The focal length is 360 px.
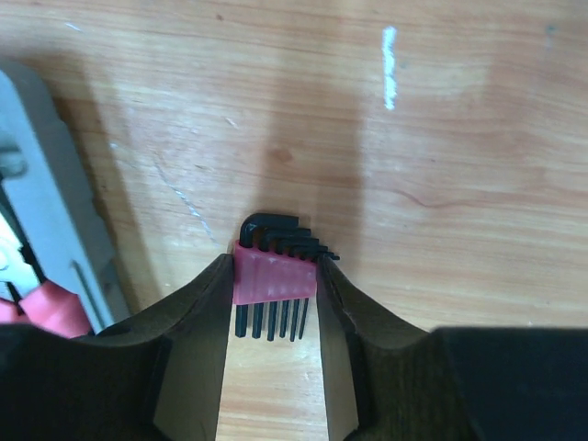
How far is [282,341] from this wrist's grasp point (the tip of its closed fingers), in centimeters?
4.4

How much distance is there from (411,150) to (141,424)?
116 mm

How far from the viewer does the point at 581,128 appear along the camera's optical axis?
0.125 meters

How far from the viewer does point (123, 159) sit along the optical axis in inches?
5.39

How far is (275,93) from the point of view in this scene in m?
0.125

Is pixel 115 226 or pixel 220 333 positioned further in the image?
pixel 115 226

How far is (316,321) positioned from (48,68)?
0.145 meters

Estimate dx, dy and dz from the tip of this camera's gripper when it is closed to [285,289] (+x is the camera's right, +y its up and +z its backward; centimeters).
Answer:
(0.4, -1.0, 0.0)

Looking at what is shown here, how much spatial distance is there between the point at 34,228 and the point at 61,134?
35mm

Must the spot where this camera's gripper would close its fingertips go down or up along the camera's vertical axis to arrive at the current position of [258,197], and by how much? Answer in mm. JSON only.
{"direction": "up", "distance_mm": 27}

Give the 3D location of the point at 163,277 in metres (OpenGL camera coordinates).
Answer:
(-0.056, -0.026, -0.158)

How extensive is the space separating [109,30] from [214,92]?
40mm

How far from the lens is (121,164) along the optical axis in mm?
138

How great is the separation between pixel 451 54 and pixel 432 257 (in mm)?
77

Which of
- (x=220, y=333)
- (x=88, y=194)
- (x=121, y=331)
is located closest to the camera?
(x=121, y=331)

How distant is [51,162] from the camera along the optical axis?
0.384 ft

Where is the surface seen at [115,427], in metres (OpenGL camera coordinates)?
(-0.026, -0.031, -0.052)

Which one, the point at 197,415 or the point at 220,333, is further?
the point at 220,333

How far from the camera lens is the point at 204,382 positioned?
3.58 inches

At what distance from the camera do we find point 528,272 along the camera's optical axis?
0.148 m

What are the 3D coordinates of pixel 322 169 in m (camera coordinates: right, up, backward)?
(0.012, 0.018, -0.135)

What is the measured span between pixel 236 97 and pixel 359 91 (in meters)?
0.043

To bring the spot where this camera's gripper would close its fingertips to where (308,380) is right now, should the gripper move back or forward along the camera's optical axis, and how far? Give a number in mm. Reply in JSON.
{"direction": "forward", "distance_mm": 29}

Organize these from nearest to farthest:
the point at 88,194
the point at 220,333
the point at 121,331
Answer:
the point at 121,331 < the point at 220,333 < the point at 88,194

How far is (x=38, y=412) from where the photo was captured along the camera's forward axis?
3.7 centimetres

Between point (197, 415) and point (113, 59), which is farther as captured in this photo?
point (113, 59)

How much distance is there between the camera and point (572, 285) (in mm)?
150
